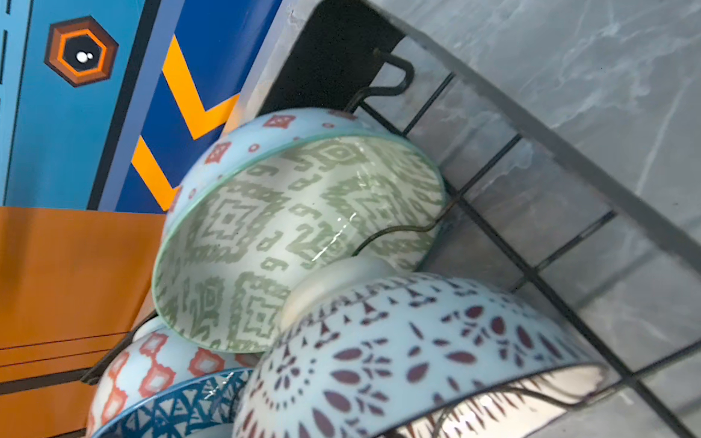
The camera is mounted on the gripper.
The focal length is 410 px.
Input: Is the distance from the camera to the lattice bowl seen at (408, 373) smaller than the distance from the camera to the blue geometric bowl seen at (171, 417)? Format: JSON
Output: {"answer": true}
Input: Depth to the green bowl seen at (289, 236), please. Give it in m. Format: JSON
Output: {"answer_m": 0.209}
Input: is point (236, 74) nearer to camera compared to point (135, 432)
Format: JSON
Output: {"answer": false}
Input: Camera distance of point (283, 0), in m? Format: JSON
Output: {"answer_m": 0.297}
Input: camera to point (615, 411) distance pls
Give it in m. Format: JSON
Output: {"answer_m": 0.157}
